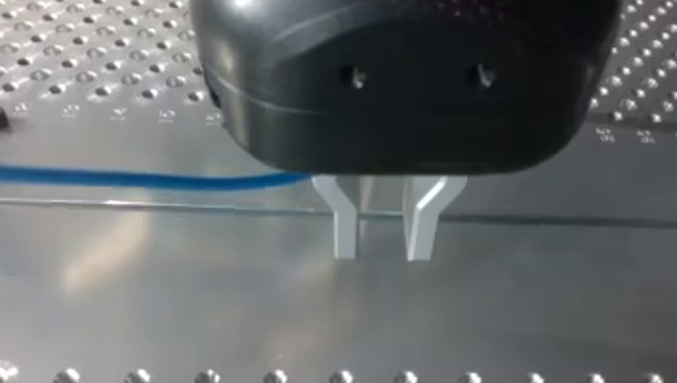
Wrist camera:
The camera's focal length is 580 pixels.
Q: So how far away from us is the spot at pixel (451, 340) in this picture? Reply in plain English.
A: Relative to the camera, the spot at pixel (451, 340) sits at a depth of 7.4 inches.
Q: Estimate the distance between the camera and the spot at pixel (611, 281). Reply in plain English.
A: The depth of the spot at pixel (611, 281) is 8.3 inches.
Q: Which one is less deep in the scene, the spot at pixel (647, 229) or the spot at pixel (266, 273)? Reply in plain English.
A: Looking at the spot at pixel (647, 229) and the spot at pixel (266, 273), what sits nearer the lens is the spot at pixel (266, 273).
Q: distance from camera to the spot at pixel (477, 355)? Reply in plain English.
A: From the viewpoint of this photo, the spot at pixel (477, 355) is 7.2 inches away.
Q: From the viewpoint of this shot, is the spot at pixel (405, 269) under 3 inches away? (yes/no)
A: no
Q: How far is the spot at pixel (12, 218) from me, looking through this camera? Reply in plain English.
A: The distance from the camera to the spot at pixel (12, 218) is 8.2 inches.
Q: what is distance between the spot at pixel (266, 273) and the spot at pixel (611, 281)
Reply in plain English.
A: The Euclidean distance from the spot at pixel (266, 273) to the spot at pixel (611, 281) measures 4.9 inches.
